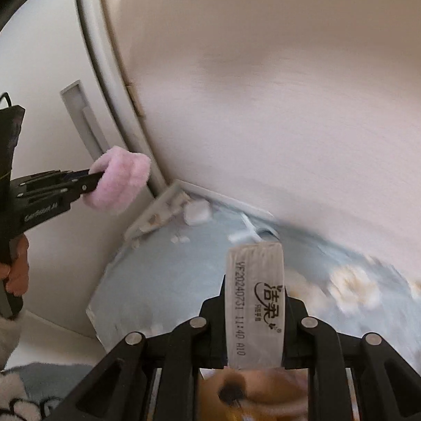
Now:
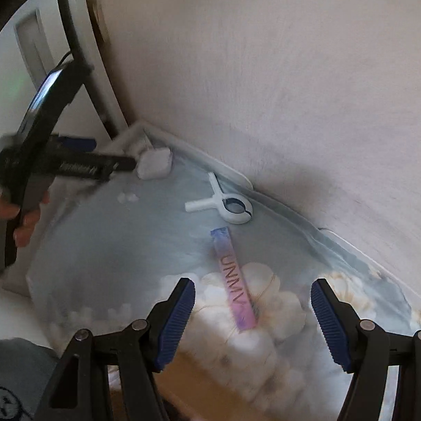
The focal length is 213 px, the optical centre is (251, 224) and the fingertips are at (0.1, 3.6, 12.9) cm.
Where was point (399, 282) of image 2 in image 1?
[394, 265]
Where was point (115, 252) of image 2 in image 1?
[178, 279]
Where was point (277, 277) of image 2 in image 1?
[302, 276]
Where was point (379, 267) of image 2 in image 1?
[374, 256]
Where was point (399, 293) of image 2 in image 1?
[396, 273]
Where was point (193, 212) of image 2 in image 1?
[235, 243]
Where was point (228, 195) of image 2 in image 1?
[259, 227]
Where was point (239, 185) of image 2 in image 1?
[266, 219]
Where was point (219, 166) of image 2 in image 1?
[248, 208]
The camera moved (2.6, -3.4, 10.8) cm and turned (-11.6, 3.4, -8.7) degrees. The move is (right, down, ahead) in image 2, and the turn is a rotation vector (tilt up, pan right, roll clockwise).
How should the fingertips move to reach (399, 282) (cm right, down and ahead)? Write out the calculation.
Match in image 1: (394, 265)
Lens distortion: large, but it has little effect on this depth
Corrected for the turn = (394, 265) rotated by (11.6, -3.4, 8.7) degrees = (369, 240)
Disparity in y = 240 − 282 = -42 px
Pixels from centre = 240 − 224 = 16 px
Depth = (focal length × move down − pixels from centre × move ahead) ÷ disparity = (213 × (-3.4) − 16 × 10.8) ÷ (-42) = (-724.2 − 172.8) ÷ (-42) = -897 ÷ (-42) = 21.4 cm
Right of the camera ≈ 18.9 cm
Down from the camera ≈ 7.3 cm
Offset = (right, down, depth) − fingertips = (18.9, 7.3, 21.4) − (0.1, 3.6, 12.9) = (18.8, 3.7, 8.5) cm
Between the fingers? no
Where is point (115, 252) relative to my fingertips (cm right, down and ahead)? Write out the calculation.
Match in image 1: (178, 279)
Lens distortion: too large to triangulate
Depth ≈ 24.4 cm
Right of the camera ≈ -18.3 cm
Down from the camera ≈ 3.8 cm
Offset = (right, down, depth) − fingertips = (-18.3, 3.8, 24.4) − (0.1, 3.6, 12.9) = (-18.4, 0.2, 11.5) cm
Between the fingers? no
